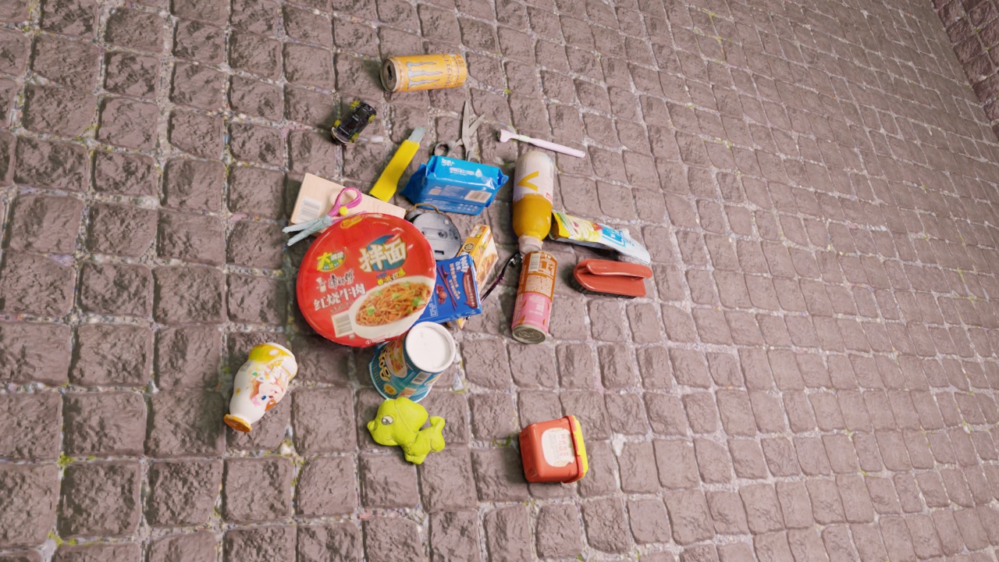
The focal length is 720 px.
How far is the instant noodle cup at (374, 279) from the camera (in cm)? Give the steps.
Opposite edges: (296, 279), (435, 279)
Physical span ~ 19.0 cm
Span in the image = 435 - 296 = 139 px
Depth = focal length * physical span / span in the image = 720 * 19.0 / 139 = 98.4 cm
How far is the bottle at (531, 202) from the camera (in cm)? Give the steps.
Opposite edges: (535, 150), (528, 253)
Physical span ~ 17.5 cm
Span in the image = sqrt((535 - 528)**2 + (253 - 150)**2) = 103 px
Depth = focal length * physical span / span in the image = 720 * 17.5 / 103 = 122.3 cm
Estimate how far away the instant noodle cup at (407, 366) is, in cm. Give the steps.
Opposite edges: (375, 386), (455, 341)
Physical span ~ 12.5 cm
Span in the image = sqrt((455 - 375)**2 + (386 - 341)**2) = 92 px
Depth = focal length * physical span / span in the image = 720 * 12.5 / 92 = 97.8 cm
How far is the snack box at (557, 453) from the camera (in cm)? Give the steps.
Opposite edges: (519, 447), (585, 447)
Physical span ~ 9.6 cm
Span in the image = 585 - 519 = 66 px
Depth = focal length * physical span / span in the image = 720 * 9.6 / 66 = 104.7 cm
